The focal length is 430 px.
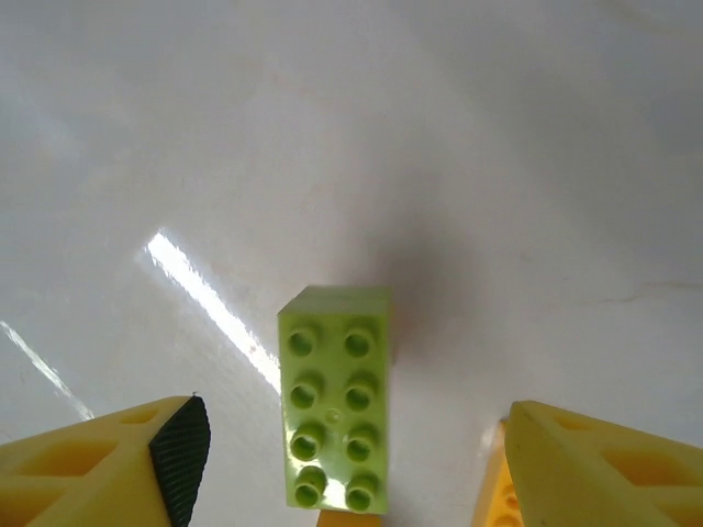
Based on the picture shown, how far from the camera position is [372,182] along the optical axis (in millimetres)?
191

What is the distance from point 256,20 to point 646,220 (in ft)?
0.613

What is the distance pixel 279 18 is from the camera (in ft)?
0.607

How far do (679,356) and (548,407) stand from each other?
0.477 feet

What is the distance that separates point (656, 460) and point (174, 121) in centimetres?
20.8

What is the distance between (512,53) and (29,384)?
0.957ft

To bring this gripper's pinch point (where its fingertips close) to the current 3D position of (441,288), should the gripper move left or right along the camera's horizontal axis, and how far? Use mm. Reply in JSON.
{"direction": "right", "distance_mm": 40}

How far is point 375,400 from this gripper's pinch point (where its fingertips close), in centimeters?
3.2

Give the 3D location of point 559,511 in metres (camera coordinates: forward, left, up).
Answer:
(0.071, -0.035, -0.041)

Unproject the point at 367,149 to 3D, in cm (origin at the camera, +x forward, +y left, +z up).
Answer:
(18.9, -0.8, 5.0)

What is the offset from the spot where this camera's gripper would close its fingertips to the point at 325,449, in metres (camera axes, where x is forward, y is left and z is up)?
(0.037, 0.009, -0.023)

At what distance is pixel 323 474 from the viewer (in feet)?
0.431

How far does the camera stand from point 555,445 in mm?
72

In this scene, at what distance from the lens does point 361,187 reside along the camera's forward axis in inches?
7.56

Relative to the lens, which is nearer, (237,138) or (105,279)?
(237,138)

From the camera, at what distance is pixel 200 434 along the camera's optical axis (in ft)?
0.299

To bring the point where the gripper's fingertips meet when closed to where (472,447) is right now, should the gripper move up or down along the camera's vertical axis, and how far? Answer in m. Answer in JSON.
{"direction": "down", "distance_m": 0.054}

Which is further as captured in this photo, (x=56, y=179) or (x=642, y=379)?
(x=56, y=179)

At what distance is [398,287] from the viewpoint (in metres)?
0.197

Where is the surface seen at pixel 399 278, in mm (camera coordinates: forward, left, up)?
(197, -23, -7)

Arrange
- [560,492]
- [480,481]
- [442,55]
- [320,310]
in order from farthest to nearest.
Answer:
[480,481]
[442,55]
[320,310]
[560,492]

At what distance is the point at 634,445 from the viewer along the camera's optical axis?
2.76 inches

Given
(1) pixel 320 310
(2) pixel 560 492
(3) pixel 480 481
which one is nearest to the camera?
(2) pixel 560 492

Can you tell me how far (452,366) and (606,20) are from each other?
0.514ft

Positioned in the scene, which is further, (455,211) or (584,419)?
(455,211)

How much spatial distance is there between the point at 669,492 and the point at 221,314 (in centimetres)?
18.6

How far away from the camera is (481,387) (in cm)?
20.0
